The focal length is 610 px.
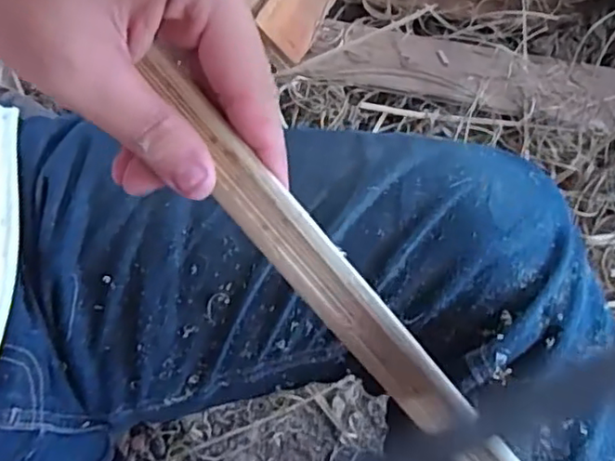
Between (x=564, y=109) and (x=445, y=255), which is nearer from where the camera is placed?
(x=445, y=255)

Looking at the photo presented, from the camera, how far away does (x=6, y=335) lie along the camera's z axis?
0.340 meters

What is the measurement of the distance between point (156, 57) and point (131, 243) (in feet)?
0.602

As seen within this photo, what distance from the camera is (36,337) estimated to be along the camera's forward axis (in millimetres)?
354

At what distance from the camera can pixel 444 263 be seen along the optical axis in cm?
31.7

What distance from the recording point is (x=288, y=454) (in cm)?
57.3

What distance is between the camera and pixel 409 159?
0.331m

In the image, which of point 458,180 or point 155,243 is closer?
point 458,180

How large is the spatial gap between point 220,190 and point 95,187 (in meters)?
0.202

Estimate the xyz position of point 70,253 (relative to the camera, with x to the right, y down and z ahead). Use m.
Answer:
(-0.133, 0.011, 0.359)

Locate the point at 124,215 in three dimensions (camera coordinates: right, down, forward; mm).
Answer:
(-106, -10, 366)

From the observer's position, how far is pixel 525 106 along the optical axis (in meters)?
0.586

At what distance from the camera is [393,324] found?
203 mm

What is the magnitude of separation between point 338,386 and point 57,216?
0.318m

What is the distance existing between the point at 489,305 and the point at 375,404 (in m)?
0.294

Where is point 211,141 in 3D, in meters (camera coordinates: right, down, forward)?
(-0.031, -0.029, 0.198)

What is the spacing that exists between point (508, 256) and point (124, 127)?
0.207 m

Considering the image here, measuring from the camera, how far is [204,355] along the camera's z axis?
0.362 metres

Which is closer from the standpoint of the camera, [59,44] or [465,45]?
[59,44]

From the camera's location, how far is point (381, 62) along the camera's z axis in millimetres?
642

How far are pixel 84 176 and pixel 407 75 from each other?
37.3 centimetres

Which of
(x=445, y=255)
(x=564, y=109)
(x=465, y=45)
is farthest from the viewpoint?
(x=465, y=45)

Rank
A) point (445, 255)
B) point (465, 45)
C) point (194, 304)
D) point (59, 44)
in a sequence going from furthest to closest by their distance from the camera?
point (465, 45) → point (194, 304) → point (445, 255) → point (59, 44)
